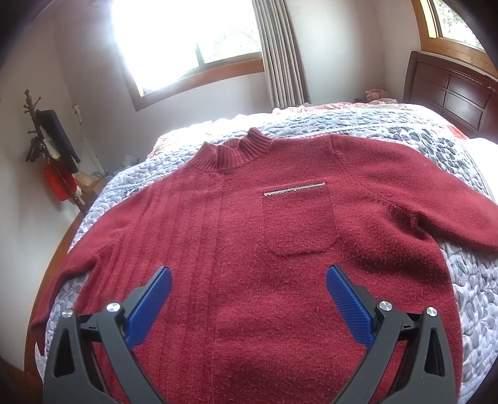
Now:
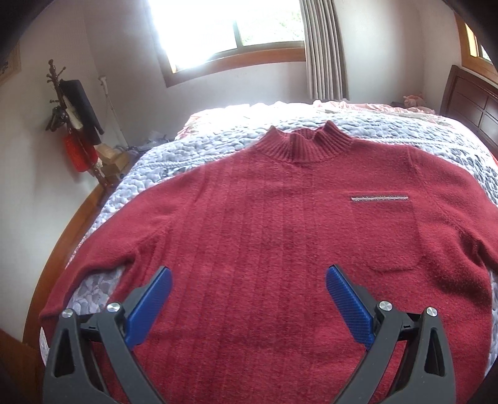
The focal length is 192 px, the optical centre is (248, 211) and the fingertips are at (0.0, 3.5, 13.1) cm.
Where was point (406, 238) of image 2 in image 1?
[318, 222]
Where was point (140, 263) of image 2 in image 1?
[100, 266]
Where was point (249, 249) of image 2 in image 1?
[175, 246]
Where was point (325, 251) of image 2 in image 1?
[231, 242]
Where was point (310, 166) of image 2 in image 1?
[232, 172]
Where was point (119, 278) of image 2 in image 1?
[87, 280]
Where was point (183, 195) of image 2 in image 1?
[135, 210]
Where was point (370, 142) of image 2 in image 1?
[292, 139]
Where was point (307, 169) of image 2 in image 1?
[229, 174]
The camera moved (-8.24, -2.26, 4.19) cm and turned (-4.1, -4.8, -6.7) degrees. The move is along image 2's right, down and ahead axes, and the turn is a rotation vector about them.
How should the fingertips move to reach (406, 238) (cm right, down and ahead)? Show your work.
In image 1: (318, 222)
Lens distortion: too large to triangulate
Depth ≈ 15.9 cm
Right of the camera ≈ 17.7 cm
Down from the camera ≈ 3.1 cm
Offset = (right, down, depth) − fingertips = (17.7, 3.1, 15.9) − (0.0, 3.5, 13.1) = (17.7, -0.4, 2.8) cm
Between the fingers? no
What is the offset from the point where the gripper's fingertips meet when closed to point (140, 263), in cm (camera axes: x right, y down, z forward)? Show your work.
In image 1: (100, 266)
Lens distortion: too large to triangulate
Depth ≈ 20.2 cm
Right of the camera ≈ -13.2 cm
Down from the camera ≈ 6.4 cm
Offset = (right, down, depth) − fingertips = (-13.2, 6.4, 20.2) − (0.0, 3.5, 13.1) = (-13.2, 2.9, 7.1) cm
Between the fingers? no
